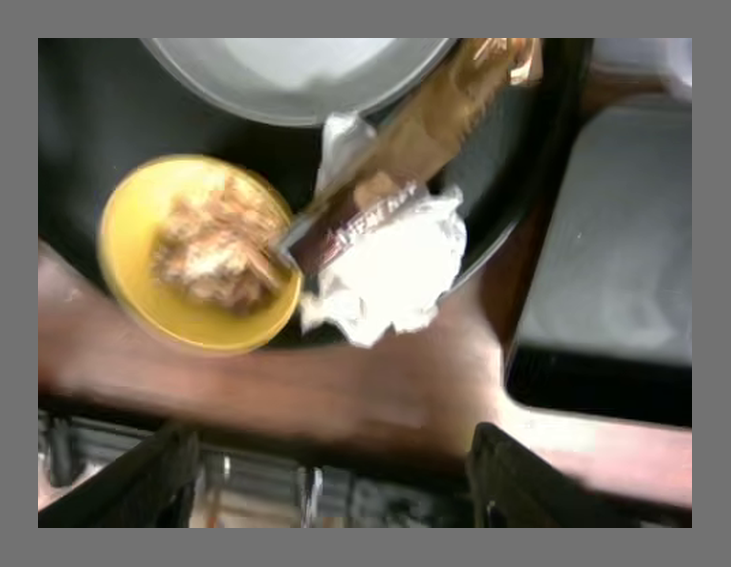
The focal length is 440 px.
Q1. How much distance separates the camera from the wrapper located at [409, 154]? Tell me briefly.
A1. Close to 22.5 centimetres.

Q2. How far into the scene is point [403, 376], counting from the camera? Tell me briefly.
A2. 33.6 centimetres from the camera.

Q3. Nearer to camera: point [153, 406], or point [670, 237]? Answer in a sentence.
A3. I'd say point [670, 237].

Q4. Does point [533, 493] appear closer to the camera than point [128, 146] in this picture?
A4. Yes

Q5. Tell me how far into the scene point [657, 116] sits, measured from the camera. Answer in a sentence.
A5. It's 24.3 centimetres away.

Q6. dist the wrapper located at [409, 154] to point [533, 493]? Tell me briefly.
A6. Close to 18.5 centimetres.

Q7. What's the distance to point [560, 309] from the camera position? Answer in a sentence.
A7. It's 30.2 centimetres away.

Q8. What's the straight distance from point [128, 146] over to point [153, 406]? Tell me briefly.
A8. roughly 22.1 centimetres

